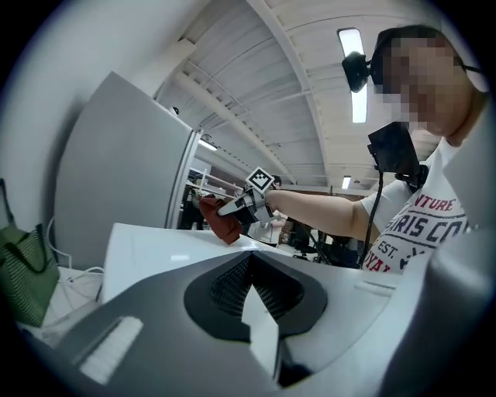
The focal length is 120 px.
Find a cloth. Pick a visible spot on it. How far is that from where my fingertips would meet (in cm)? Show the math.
Where the fingertips would meet: pixel (256, 250), depth ≈ 11.0 cm
Cloth: pixel (223, 222), depth ≈ 33.5 cm
Forward = object depth - fingertip depth = 33.5 - 11.0 = 22.5 cm
Right of the fingertips ≈ -8.2 cm
Down from the fingertips ≈ 2.5 cm
Straight-line distance = √(forward² + right² + down²) = √(22.5² + (-8.2)² + 2.5²) = 24.1 cm
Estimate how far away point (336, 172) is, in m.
3.341
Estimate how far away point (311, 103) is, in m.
1.314
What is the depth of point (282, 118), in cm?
198.8
